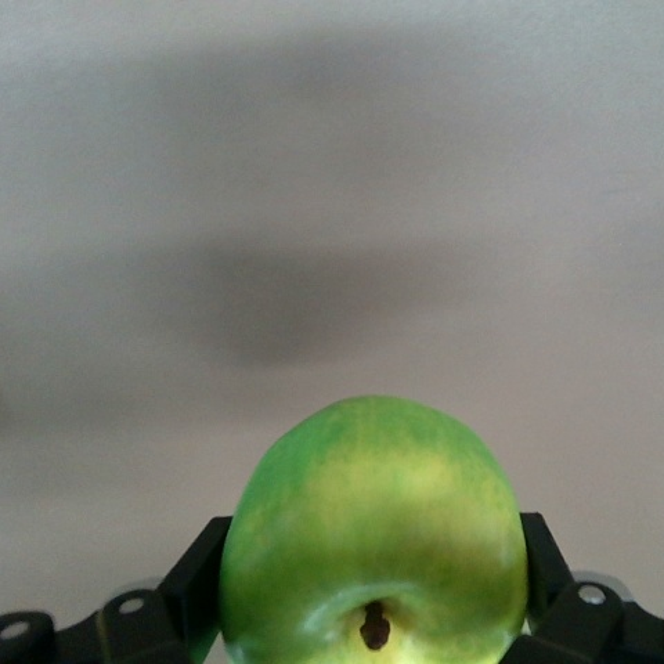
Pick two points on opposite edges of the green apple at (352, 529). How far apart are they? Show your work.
True span ≈ 6.8 cm
Edges: (230, 529), (520, 529)
Span in pixels = 520 − 230 = 290 px
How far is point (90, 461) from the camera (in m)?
0.43
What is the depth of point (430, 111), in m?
0.28
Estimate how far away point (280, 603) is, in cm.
11.3
